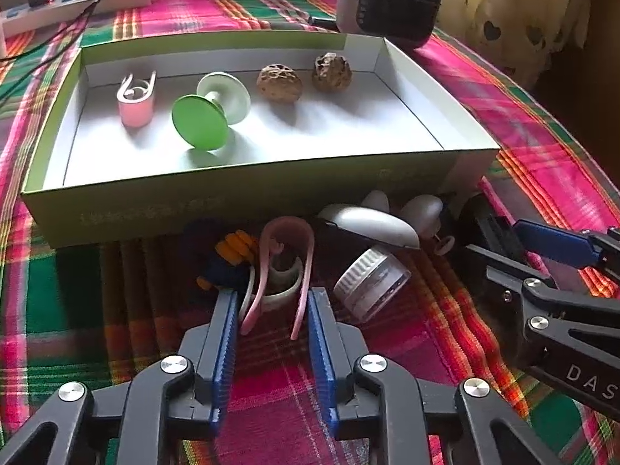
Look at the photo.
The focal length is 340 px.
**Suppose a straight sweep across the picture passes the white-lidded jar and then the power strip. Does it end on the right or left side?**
Left.

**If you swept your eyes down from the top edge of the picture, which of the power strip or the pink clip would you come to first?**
The power strip.

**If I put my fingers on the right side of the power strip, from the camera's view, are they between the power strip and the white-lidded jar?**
Yes.

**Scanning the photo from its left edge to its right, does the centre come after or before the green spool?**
After.

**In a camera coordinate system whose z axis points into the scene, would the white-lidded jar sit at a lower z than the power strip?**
Yes.

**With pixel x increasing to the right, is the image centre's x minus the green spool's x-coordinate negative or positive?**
Positive.

